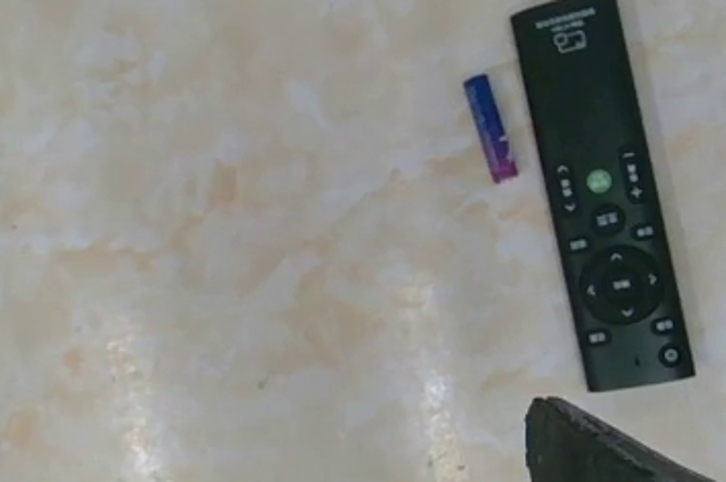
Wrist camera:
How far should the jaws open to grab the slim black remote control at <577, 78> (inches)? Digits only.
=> 1.5
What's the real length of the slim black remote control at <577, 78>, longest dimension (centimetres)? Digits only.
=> 15.0
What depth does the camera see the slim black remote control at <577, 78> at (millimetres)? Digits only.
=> 337
